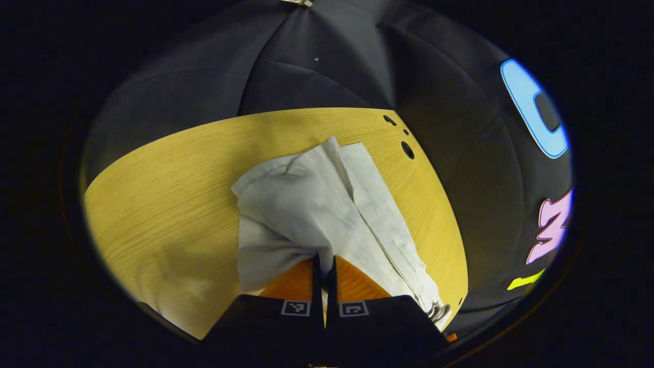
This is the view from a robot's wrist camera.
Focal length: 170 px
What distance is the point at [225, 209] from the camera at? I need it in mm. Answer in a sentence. The point at [225, 209] appears at a camera distance of 114 millimetres.
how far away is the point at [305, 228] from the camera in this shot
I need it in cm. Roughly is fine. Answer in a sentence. Seen from the camera, the point at [305, 228] lies at a depth of 13 centimetres.
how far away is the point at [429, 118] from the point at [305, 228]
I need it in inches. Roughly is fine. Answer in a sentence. The straight-line distance between the point at [305, 228] and the point at [429, 118] is 18 inches.
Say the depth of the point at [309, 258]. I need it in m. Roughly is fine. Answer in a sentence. Seen from the camera, the point at [309, 258] lies at a depth of 0.12 metres.
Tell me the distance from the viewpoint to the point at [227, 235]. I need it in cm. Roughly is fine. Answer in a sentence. The estimated depth of the point at [227, 235] from the camera is 11 centimetres.
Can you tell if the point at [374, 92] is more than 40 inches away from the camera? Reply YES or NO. NO
